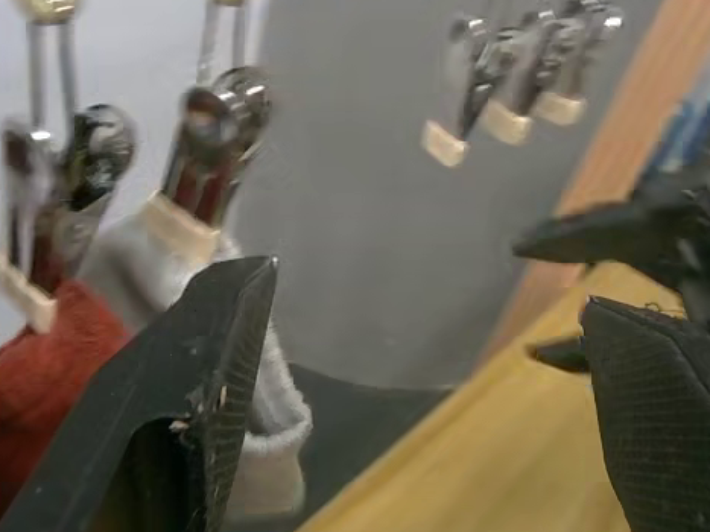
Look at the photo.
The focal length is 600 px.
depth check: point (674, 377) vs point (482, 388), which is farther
point (482, 388)
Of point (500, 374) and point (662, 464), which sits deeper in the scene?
point (500, 374)
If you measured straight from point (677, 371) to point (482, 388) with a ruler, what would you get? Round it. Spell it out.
fourteen inches
